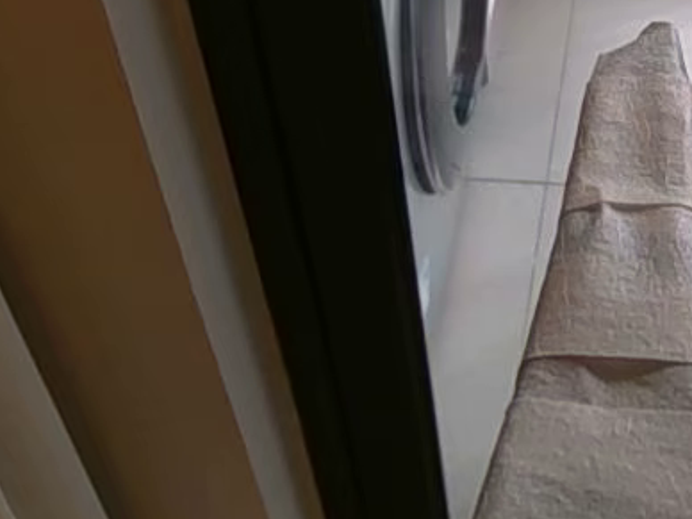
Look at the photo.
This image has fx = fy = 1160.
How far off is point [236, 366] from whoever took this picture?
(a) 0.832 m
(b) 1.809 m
a

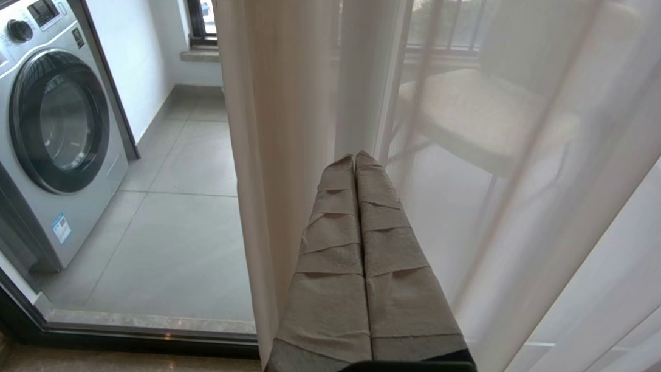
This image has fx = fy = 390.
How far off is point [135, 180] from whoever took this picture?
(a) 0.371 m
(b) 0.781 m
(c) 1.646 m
c

